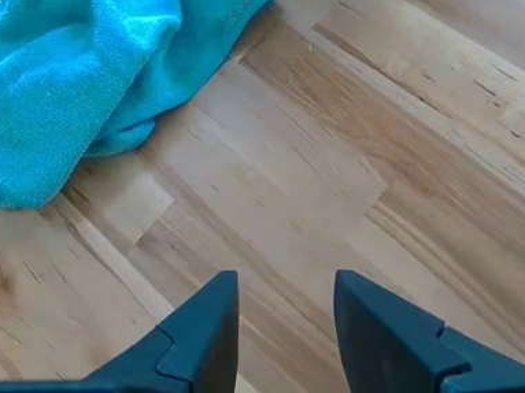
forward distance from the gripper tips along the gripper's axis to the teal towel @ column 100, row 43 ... 16cm.
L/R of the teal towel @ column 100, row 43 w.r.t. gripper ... Left.
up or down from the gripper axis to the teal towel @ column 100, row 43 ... Up.
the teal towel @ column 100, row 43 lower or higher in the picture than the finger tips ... Higher.
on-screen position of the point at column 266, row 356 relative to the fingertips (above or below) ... Below.
